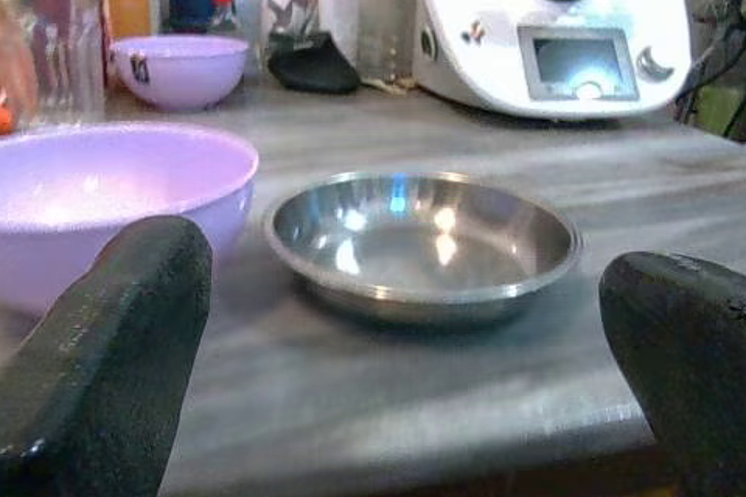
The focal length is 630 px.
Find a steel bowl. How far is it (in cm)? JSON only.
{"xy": [439, 249], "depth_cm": 35.0}
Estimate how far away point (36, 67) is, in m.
0.46
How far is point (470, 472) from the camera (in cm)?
22.8
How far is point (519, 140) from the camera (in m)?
0.60
